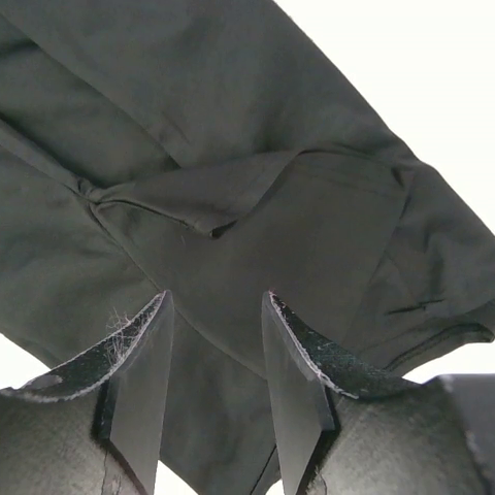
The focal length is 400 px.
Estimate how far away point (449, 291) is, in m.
0.251
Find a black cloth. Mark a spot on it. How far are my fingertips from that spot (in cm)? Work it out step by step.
Where the fingertips would meet: pixel (216, 304), depth ≈ 14.9 cm
Black cloth: pixel (101, 155), depth ≈ 22.0 cm
Ahead = object depth - fingertip depth = 22.0 - 14.9 = 7.1 cm
Right of the fingertips ≈ -6.4 cm
Down from the fingertips ≈ -7.2 cm
Distance = √(ahead² + right² + down²) = √(7.1² + (-6.4)² + (-7.2)²) = 12.0 cm
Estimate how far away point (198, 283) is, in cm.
24.0
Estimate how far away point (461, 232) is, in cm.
24.2
